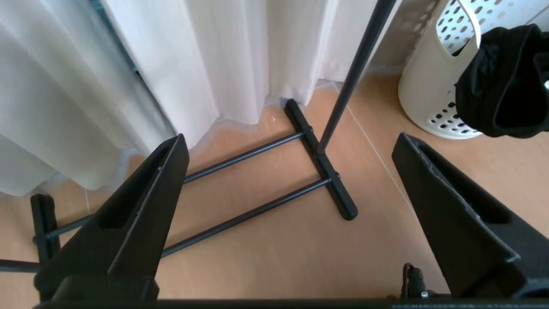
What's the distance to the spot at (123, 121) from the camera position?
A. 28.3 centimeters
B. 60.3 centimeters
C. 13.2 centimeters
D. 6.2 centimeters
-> B
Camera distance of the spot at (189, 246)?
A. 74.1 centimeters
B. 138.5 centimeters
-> A
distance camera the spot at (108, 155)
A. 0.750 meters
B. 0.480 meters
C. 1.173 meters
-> A
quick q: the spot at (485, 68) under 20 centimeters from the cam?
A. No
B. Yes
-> A
